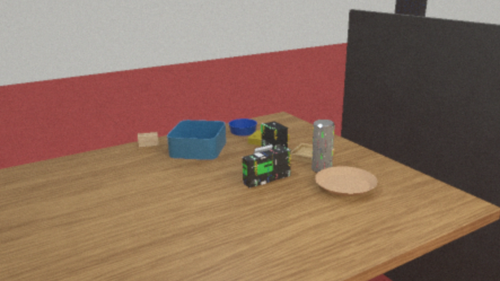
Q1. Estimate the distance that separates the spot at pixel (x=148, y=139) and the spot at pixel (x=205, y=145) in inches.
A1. approximately 8.6 inches

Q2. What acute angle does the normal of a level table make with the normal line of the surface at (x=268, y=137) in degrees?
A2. approximately 90°

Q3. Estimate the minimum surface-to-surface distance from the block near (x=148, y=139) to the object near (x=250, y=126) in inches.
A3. approximately 9.0 inches

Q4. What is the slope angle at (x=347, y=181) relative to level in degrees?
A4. approximately 1°

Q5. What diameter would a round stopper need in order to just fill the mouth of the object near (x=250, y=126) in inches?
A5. approximately 3.5 inches

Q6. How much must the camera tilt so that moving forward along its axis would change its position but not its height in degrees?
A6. approximately 21°

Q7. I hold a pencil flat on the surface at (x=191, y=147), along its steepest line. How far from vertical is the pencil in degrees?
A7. approximately 0°

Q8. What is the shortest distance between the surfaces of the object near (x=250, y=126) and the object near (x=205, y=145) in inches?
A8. approximately 2.0 inches

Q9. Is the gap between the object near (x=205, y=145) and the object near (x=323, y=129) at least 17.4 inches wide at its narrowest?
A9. no

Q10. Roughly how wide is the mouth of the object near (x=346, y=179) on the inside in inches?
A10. approximately 5.8 inches

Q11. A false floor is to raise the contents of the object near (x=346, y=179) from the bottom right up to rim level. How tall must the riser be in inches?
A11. approximately 0.6 inches

